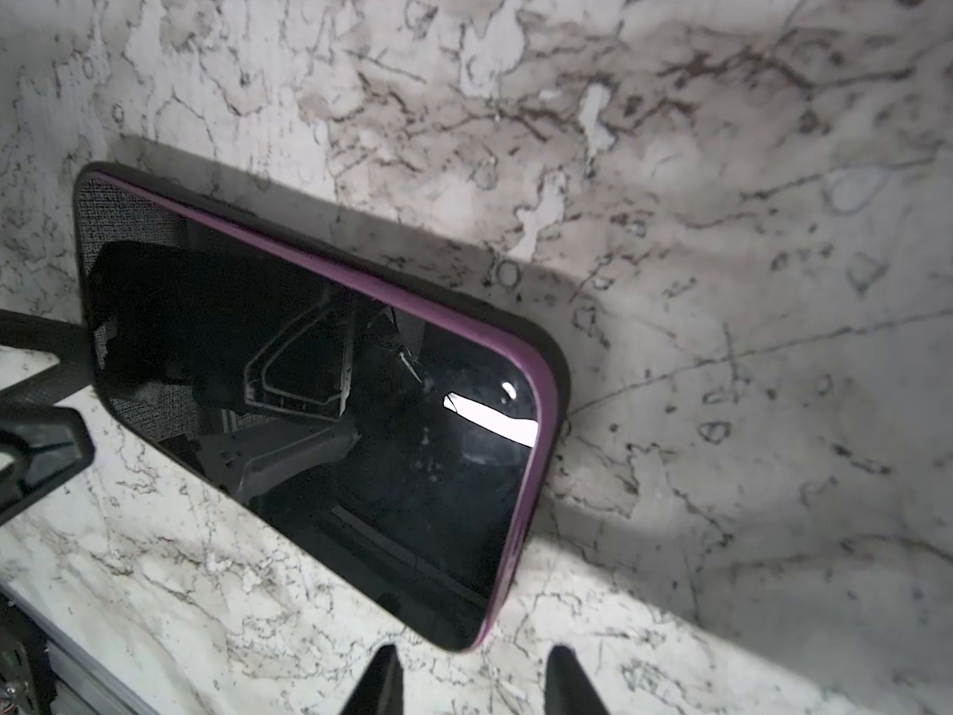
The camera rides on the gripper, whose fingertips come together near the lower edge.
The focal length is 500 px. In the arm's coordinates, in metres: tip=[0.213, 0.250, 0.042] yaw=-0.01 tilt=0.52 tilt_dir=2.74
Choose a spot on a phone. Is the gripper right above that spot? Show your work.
Phone: at (353, 395)
Where the gripper would land: (529, 581)
Offset right in the image ≈ -0.038 m
Offset up in the image ≈ 0.043 m
Image right, in the arm's axes = (cos(yaw), sin(yaw)) = (cos(-0.01), sin(-0.01)) = (1.000, -0.010)
Image up, in the arm's axes = (-sin(yaw), cos(yaw)) = (0.010, 1.000)
Move = offset right * image right + offset up * image up = -0.038 * (1.000, -0.010) + 0.043 * (0.010, 1.000) = (-0.038, 0.043) m
New position = tip + move = (0.213, 0.250) + (-0.038, 0.043) = (0.175, 0.293) m
Distance to move = sqrt((-0.038)^2 + 0.043^2) = 0.057 m
Lined up (within 0.02 m)? 0.057 >= 0.02, so no
